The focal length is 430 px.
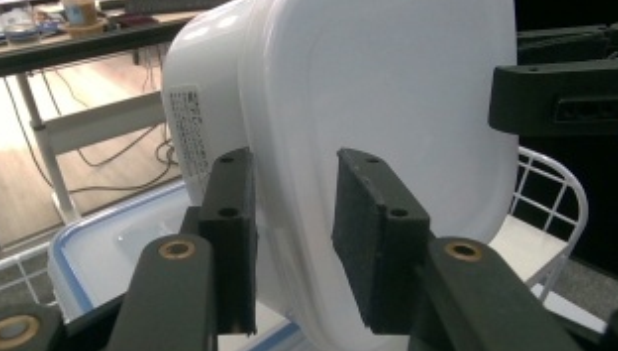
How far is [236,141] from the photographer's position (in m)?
0.135

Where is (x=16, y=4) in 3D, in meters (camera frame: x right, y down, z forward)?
(-0.702, -0.411, 0.982)

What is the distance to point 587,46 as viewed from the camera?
178 mm

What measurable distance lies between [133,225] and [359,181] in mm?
153

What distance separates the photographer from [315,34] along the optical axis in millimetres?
117

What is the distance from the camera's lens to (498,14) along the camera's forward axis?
17.5 centimetres

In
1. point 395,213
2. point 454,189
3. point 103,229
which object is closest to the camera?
point 395,213

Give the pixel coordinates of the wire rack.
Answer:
[543, 169]

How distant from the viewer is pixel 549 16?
1117mm

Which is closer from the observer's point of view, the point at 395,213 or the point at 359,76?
the point at 395,213

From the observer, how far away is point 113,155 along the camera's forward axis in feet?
6.721

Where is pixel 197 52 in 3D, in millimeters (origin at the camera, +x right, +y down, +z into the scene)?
(-39, -42, 147)

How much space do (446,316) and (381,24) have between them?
0.327ft

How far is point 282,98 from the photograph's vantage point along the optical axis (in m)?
0.109

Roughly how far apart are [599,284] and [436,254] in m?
1.572

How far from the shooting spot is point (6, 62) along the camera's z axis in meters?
0.801

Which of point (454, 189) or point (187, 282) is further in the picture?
point (454, 189)

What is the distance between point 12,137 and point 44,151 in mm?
954
